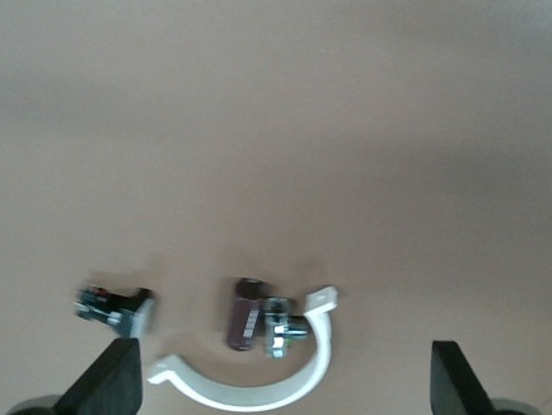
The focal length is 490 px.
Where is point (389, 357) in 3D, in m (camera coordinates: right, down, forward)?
(0.112, 0.146, 0.482)

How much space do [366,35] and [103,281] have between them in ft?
1.04

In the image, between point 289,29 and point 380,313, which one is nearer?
point 289,29

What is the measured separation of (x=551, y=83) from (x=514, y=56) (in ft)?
0.12

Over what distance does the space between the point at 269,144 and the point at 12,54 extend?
7.93 inches

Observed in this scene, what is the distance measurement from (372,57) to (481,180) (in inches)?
5.36

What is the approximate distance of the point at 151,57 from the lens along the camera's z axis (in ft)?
1.21

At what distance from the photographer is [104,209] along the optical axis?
43.1 cm

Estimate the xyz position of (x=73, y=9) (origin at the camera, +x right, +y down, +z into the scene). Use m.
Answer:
(-0.145, -0.142, 0.356)

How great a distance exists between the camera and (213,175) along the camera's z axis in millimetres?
408

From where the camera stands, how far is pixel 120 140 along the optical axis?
0.40 m

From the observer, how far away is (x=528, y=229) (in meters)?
0.41

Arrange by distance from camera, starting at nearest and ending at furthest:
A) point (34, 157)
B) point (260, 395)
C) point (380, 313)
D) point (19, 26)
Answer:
point (19, 26) < point (34, 157) < point (380, 313) < point (260, 395)

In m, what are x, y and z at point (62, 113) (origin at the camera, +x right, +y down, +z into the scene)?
(-0.165, -0.073, 0.394)

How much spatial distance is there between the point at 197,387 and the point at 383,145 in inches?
11.72

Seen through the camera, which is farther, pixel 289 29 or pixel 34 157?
pixel 34 157

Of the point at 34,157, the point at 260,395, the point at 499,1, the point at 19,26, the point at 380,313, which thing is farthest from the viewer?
the point at 260,395

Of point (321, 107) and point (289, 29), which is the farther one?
point (321, 107)

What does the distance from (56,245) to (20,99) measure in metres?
0.13

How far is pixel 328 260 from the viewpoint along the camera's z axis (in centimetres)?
43.6

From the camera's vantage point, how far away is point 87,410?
0.407 feet

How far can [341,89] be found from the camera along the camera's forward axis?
1.203 ft

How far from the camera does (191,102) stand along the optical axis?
0.38 metres
